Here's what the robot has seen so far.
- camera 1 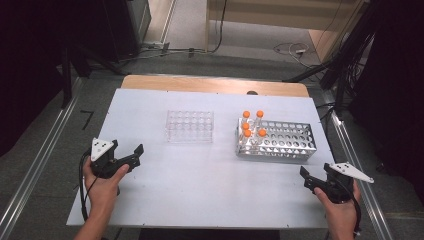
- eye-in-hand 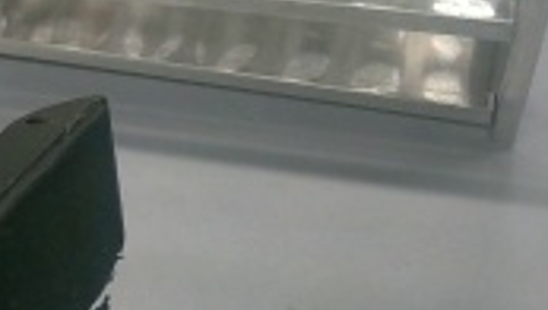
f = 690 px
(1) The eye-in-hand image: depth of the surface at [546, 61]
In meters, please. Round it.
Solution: 0.19 metres from the camera.
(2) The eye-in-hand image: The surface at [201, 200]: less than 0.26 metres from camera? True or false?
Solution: true
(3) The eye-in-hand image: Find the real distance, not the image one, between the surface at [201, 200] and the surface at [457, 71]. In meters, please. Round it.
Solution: approx 0.07 metres
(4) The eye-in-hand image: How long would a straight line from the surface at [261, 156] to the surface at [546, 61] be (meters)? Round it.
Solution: 0.09 metres
